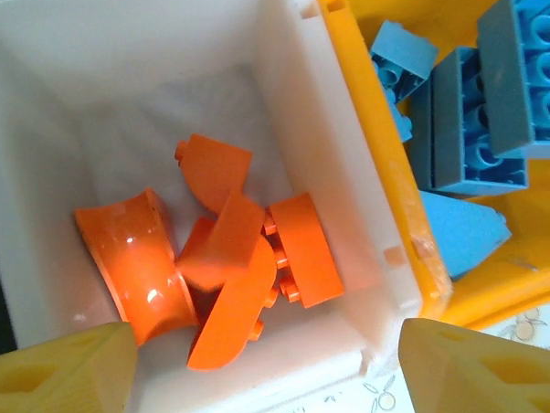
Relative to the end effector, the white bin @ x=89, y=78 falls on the left.
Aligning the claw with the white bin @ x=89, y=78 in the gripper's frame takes 8.2 cm left and 5.4 cm up.
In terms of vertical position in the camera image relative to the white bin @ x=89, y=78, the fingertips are further down.
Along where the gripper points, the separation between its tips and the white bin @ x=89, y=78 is 10.4 cm.
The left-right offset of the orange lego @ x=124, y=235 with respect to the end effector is 5.8 cm left.
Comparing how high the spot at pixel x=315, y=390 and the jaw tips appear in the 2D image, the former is lower.
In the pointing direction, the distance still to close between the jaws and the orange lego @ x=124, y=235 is 5.7 cm.
